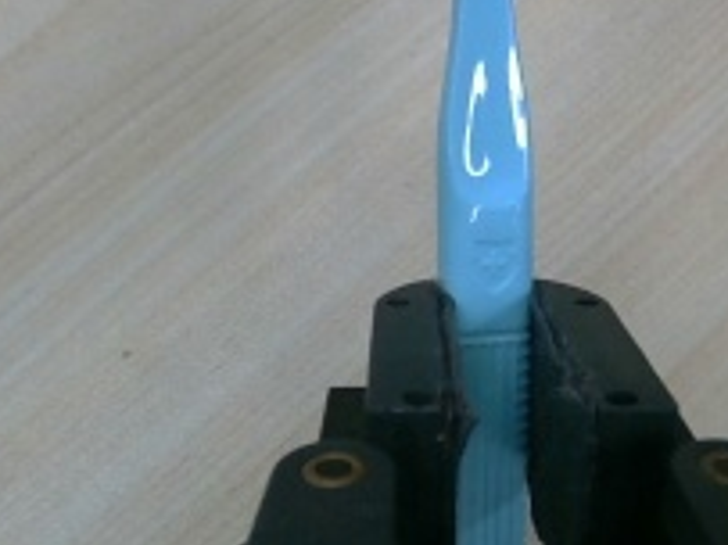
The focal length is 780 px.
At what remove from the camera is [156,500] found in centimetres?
14.5

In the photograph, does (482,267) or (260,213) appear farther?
(260,213)

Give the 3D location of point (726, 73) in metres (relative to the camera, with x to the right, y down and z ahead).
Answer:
(0.079, -0.043, 0.164)

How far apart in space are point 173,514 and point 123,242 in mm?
54

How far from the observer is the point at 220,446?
0.484ft

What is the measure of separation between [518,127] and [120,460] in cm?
10.2

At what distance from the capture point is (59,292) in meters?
0.16

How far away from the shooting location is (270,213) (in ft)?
0.52

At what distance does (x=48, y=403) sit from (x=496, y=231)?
0.10 metres

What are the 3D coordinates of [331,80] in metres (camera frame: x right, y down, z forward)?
(-0.006, -0.041, 0.167)

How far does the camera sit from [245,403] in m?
0.15

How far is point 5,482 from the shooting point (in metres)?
0.15

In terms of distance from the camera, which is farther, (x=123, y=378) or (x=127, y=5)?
(x=127, y=5)

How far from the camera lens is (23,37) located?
17.2cm

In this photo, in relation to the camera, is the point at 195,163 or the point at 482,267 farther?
the point at 195,163

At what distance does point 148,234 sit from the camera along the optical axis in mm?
159

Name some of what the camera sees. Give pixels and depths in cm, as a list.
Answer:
- blue toothbrush (482, 163): 8.5 cm

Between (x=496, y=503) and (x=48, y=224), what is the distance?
11.1 cm
